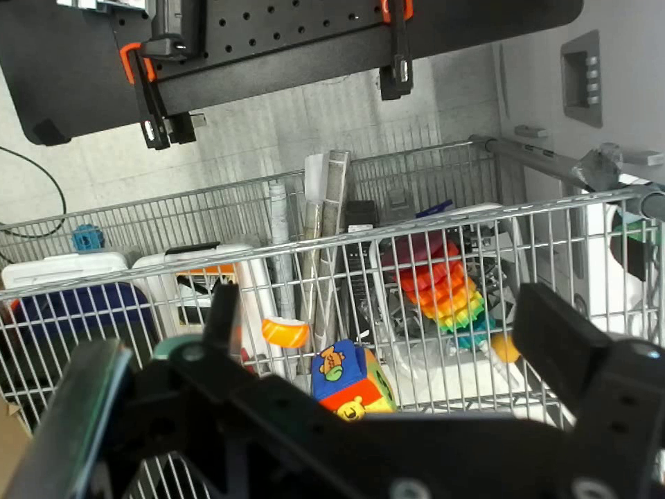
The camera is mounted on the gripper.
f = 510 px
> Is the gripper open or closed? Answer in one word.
Open
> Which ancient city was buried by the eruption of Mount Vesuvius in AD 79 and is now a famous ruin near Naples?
Pompeii
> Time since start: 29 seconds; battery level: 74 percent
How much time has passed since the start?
29 seconds have passed since the start.
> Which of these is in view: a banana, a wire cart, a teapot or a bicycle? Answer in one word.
Cart
> How far from the camera would you say the cube @ (345,380) is? Give it in centimeters.
In camera coordinates, the cube @ (345,380) has a depth of 60.3 cm.
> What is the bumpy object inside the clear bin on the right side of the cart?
A rainbow-coloured bumpy toy
